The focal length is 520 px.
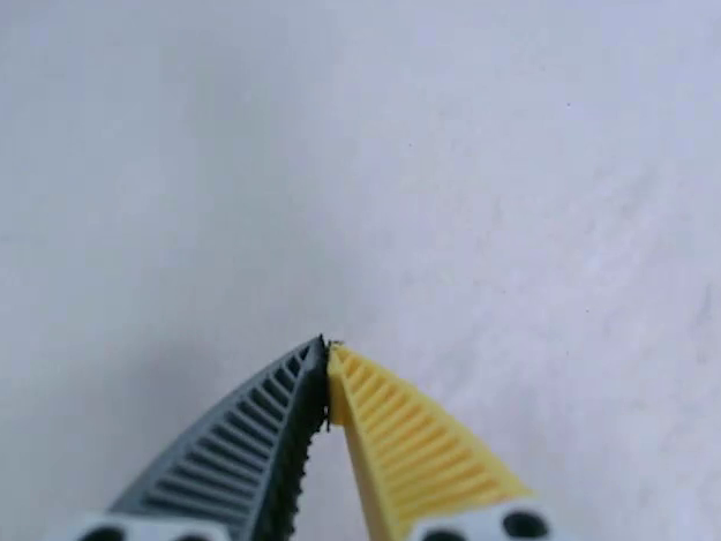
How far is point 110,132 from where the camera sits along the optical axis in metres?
0.219

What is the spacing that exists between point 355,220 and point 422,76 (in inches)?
2.83

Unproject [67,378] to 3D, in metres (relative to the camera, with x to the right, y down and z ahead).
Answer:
(-0.104, 0.038, 0.186)

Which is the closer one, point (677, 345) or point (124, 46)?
point (677, 345)

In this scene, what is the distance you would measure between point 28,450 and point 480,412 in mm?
154

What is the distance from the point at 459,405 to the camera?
17.6 cm

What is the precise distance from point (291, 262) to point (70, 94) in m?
0.126

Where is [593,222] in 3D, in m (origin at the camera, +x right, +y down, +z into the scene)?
(0.087, -0.018, 0.195)

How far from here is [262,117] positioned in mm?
218

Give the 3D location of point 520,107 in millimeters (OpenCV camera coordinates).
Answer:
(66, -67, 215)

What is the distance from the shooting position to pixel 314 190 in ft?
0.676

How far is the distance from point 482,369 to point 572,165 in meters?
0.089

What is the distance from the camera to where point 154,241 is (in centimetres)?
20.2

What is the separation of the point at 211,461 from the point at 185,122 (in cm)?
16.8

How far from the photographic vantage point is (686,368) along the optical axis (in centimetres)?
17.5

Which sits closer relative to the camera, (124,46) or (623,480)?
(623,480)

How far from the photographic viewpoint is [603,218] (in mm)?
195

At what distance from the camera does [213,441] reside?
0.304ft

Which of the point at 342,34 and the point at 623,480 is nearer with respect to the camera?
the point at 623,480

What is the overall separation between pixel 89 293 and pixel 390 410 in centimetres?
14.2

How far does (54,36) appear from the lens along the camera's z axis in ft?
0.779
